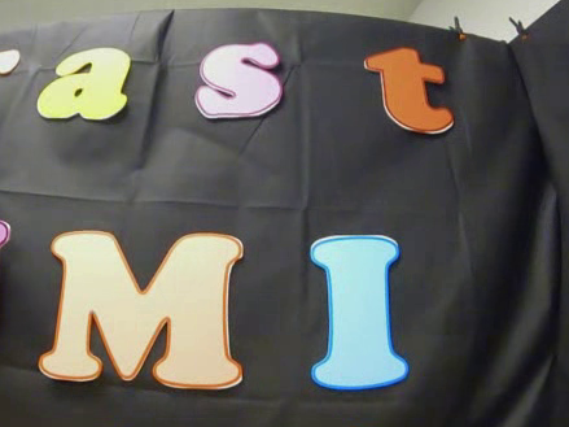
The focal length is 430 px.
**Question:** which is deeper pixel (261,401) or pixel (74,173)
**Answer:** Pixel (74,173) is further away.

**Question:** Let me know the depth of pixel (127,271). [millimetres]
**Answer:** I'd estimate 693 mm.

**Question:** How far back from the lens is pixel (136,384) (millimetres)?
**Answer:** Close to 618 mm.

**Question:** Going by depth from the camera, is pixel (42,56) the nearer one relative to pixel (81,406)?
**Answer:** no

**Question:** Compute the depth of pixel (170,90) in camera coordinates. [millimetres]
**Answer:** About 865 mm.

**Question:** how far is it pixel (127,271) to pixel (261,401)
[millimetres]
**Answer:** My estimate is 349 mm.

